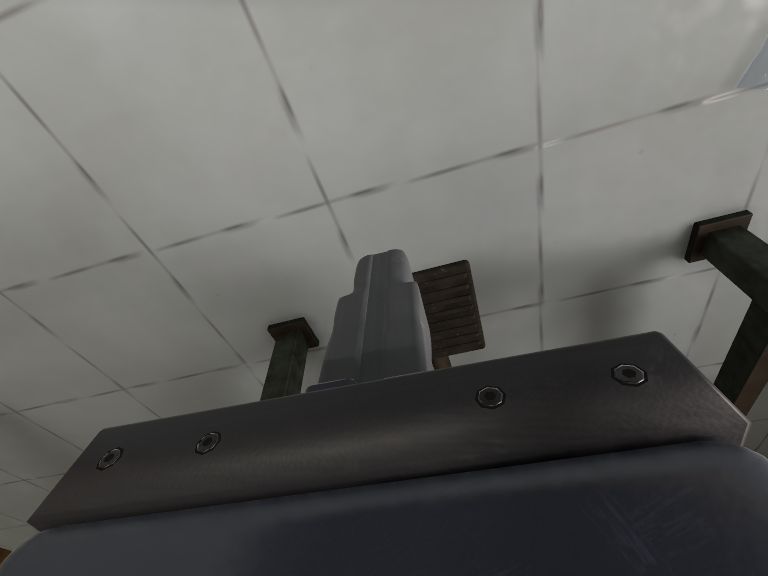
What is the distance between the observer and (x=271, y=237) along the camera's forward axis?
501 mm

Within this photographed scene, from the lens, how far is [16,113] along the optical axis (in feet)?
1.29

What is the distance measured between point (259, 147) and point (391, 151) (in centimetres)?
15.0

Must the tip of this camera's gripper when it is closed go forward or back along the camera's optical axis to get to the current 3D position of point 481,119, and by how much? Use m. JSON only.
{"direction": "forward", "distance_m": 0.252}

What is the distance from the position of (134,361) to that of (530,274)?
68.6cm

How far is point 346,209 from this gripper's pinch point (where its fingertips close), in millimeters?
337

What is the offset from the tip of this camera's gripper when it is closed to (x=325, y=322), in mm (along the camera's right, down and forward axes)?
(-97, 62, 452)

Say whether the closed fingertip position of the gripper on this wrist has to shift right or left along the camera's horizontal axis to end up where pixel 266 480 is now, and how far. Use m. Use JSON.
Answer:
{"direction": "left", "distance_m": 0.019}

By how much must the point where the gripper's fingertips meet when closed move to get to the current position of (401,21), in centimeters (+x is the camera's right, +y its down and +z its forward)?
(1.5, -24.3, 19.3)

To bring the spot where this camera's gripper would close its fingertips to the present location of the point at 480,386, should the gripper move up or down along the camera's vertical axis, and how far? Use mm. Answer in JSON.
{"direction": "down", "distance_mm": 23}

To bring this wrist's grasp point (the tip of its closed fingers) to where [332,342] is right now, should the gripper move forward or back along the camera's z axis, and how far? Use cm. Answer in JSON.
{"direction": "back", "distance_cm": 5.0}

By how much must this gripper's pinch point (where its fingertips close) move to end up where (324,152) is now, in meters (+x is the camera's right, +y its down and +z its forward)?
(-0.069, -0.149, 0.272)

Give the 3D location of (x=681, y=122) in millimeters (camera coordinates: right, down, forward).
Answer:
(330, -184, 414)

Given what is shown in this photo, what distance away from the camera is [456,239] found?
1.668 feet

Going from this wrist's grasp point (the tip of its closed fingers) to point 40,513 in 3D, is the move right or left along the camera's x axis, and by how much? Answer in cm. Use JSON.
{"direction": "left", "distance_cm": 6.0}

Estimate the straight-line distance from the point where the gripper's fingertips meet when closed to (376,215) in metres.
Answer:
0.34

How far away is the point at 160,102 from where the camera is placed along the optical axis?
0.39 meters

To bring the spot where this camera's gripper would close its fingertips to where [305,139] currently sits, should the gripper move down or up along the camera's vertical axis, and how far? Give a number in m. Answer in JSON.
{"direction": "up", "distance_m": 0.160}

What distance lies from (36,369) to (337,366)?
2.793 ft

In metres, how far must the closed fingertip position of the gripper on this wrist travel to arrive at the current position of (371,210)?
0.34
